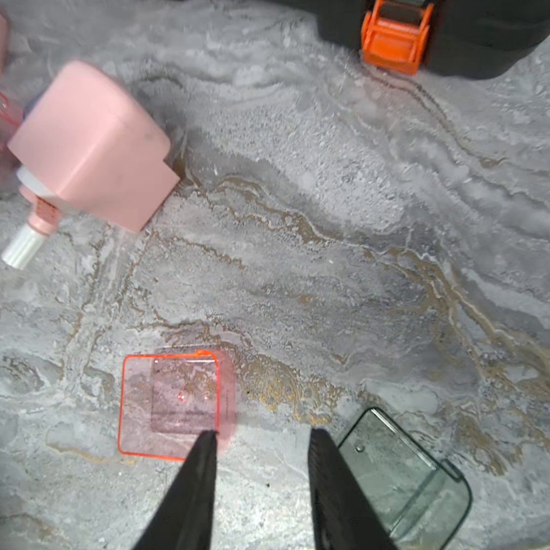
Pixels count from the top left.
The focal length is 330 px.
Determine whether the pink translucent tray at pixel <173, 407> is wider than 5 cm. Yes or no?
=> yes
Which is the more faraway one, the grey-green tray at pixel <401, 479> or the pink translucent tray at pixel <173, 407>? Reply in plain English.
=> Of the grey-green tray at pixel <401, 479> and the pink translucent tray at pixel <173, 407>, the one sitting further away is the pink translucent tray.
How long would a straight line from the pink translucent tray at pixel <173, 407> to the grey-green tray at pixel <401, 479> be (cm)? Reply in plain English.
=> The grey-green tray at pixel <401, 479> lies at a distance from the pink translucent tray at pixel <173, 407> of about 14.0 cm.
